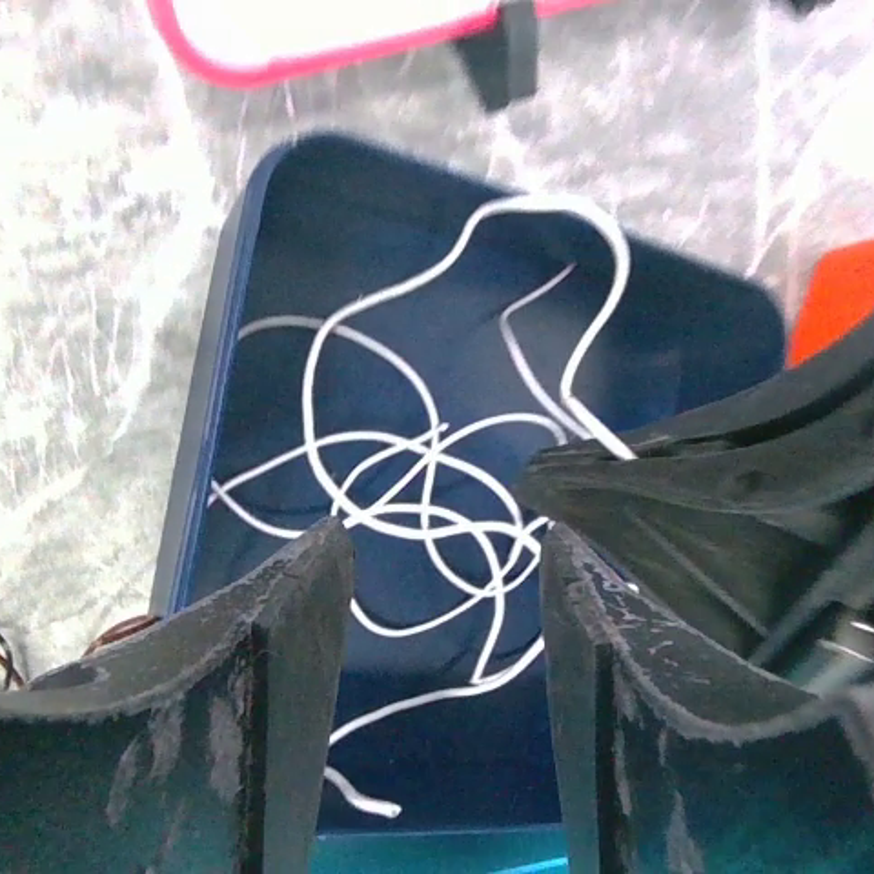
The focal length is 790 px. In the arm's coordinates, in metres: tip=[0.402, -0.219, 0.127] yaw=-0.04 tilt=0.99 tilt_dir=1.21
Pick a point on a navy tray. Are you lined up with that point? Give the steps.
Navy tray: pixel (346, 219)
Going straight down, the gripper lands at: (300, 503)
Error right in the image ≈ 0.013 m
Error up in the image ≈ 0.094 m
Image right, in the arm's axes = (cos(yaw), sin(yaw)) = (cos(-0.04), sin(-0.04)) = (0.999, -0.040)
Image up, in the arm's axes = (-sin(yaw), cos(yaw)) = (0.040, 0.999)
Move = error right * image right + error up * image up = 0.013 * (0.999, -0.040) + 0.094 * (0.040, 0.999) = (0.017, 0.093) m
New position = tip + move = (0.402, -0.219) + (0.017, 0.093) = (0.419, -0.126) m
Distance to move = sqrt(0.017^2 + 0.093^2) = 0.095 m
Lined up (within 0.02 m)? 0.095 >= 0.02, so no
